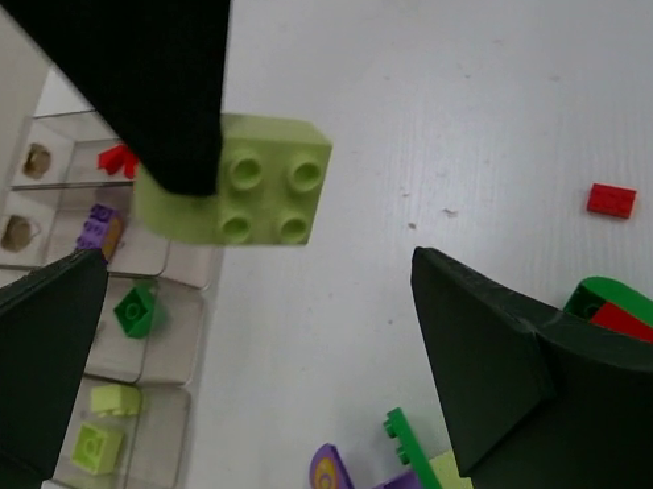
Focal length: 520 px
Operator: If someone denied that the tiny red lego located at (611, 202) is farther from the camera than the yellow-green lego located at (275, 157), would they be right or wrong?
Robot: wrong
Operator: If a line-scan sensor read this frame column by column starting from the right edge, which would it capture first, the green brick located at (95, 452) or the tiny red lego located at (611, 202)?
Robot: the tiny red lego
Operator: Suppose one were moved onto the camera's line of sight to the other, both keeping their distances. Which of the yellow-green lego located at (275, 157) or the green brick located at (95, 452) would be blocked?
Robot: the green brick
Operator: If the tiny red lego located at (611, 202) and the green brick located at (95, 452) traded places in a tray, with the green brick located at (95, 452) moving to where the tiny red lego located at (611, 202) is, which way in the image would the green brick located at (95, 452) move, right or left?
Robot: right
